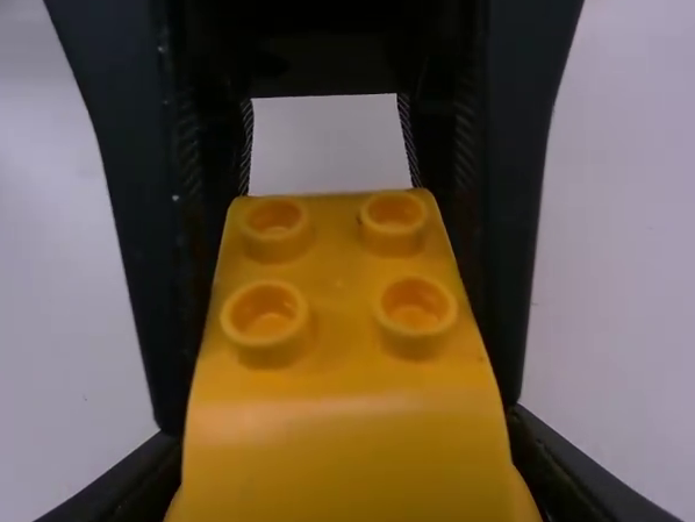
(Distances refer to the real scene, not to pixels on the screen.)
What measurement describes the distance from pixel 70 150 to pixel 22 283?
78 millimetres

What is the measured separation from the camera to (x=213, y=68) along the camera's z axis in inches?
3.18

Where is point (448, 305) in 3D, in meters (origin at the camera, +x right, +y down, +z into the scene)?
(0.012, 0.005, 0.054)

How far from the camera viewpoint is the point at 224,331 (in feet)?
0.17

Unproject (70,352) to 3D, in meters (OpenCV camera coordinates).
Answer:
(-0.076, 0.025, 0.124)

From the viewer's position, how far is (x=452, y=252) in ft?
0.21

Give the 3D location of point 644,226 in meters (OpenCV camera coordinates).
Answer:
(0.100, -0.012, 0.152)

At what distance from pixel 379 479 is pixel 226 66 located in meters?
0.08

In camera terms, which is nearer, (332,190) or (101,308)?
(101,308)

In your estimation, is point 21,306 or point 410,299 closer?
point 410,299

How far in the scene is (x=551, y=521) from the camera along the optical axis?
0.189 feet

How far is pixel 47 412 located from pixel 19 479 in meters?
0.02

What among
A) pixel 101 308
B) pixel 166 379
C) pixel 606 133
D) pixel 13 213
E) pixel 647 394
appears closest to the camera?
pixel 166 379

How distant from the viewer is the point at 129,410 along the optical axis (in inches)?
4.40

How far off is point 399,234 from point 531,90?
0.02 m

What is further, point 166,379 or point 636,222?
point 636,222

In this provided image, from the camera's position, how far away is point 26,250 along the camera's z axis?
0.15 meters

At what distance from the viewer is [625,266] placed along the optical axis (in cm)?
14.0

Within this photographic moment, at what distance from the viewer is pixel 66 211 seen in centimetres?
16.7

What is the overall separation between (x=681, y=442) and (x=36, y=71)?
1.075 ft

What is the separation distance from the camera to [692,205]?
0.16 metres

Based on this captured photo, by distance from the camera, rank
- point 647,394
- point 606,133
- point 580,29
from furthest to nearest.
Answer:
point 580,29, point 606,133, point 647,394

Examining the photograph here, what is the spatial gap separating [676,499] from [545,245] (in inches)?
3.01
